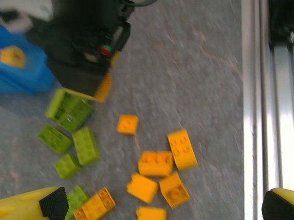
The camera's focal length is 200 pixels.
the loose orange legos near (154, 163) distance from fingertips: 21.3 cm
